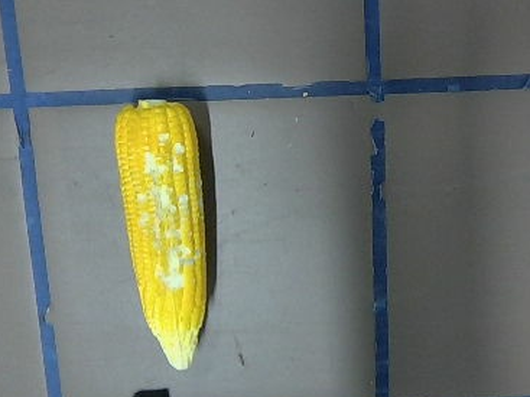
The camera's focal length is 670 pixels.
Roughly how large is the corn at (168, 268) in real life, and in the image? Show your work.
Real span ≈ 18.4 cm
Edge pixels: (152, 102), (178, 369)
Span in the image = √((178 − 152)² + (369 − 102)²) = 268 px
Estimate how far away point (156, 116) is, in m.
0.41
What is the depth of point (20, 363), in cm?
48.6
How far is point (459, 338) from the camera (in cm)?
49.0
